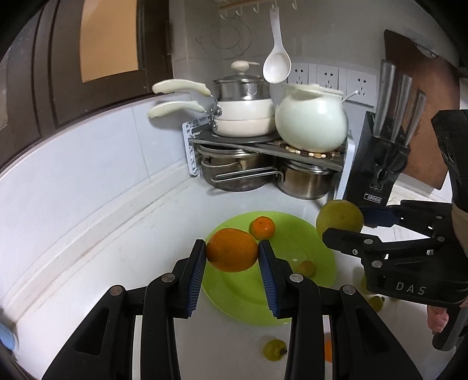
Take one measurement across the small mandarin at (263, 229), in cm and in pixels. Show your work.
Actual span ≈ 4.3 cm
Endpoints: (254, 219), (271, 237)
Span in pixels = √((271 − 254)² + (237 − 219)²) = 25 px
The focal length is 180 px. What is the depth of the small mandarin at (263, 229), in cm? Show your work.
Depth = focal length × actual span / span in pixels = 180 × 4.3 / 25 = 31.0 cm
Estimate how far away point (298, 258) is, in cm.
27.5
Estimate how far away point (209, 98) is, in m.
0.413
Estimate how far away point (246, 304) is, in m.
0.211
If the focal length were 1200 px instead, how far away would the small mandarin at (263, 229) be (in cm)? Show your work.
Depth = focal length × actual span / span in pixels = 1200 × 4.3 / 25 = 206.4 cm
